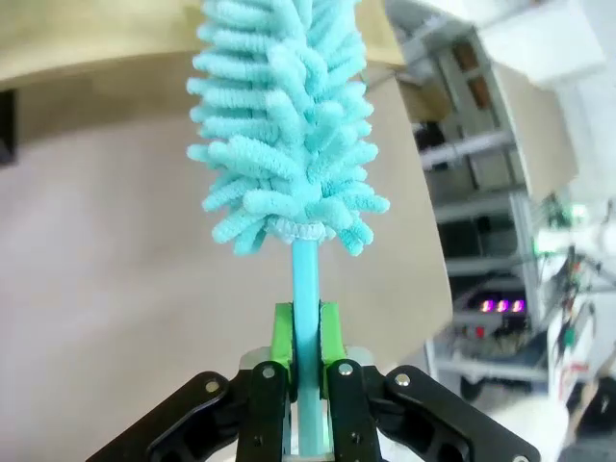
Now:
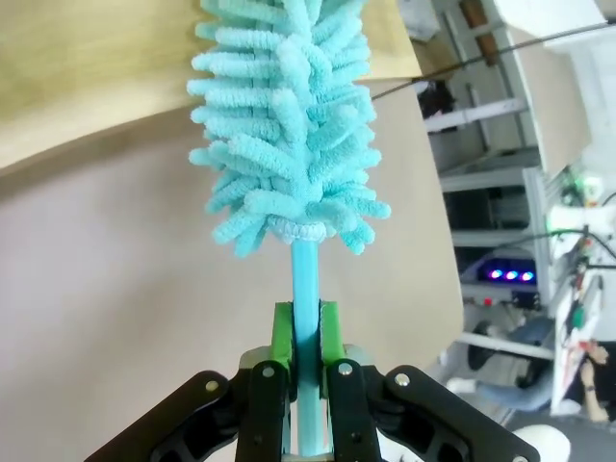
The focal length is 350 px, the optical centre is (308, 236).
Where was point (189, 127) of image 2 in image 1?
hidden
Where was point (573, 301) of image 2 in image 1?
[563, 323]
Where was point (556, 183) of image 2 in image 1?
[543, 209]
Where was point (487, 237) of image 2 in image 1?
[476, 264]
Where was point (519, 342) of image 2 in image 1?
[511, 365]
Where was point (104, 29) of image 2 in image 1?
out of view
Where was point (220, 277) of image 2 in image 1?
hidden
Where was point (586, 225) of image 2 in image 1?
[572, 245]
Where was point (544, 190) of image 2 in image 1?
[531, 214]
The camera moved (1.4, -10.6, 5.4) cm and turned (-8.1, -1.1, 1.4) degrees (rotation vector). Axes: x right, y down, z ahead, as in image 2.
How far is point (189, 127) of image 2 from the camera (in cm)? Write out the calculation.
In image 1: hidden, so can't triangulate
Depth ≈ 31.8 cm
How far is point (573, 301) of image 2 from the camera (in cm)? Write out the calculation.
In image 1: (563, 323)
Lens distortion: too large to triangulate
Depth ≈ 126.8 cm
